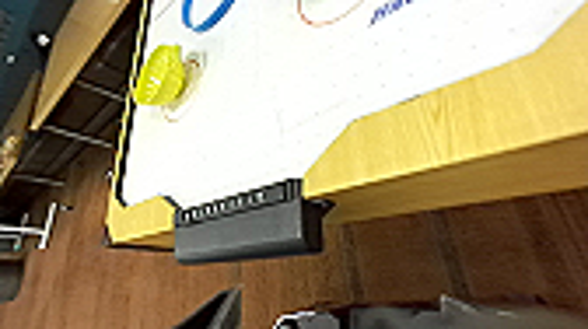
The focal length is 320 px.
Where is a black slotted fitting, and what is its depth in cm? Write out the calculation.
Position in the image: (243, 218)
Edge pixels: (248, 190), (254, 256)
Size in the image = sqrt((254 - 248)^2 + (256 - 190)^2) = 66 px
True size ≈ 6.9 cm
Depth = focal length * true size / size in the image = 320 * 6.9 / 66 = 33.5 cm
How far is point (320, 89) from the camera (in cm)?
34.7
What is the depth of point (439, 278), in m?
0.916
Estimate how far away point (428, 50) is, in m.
0.269
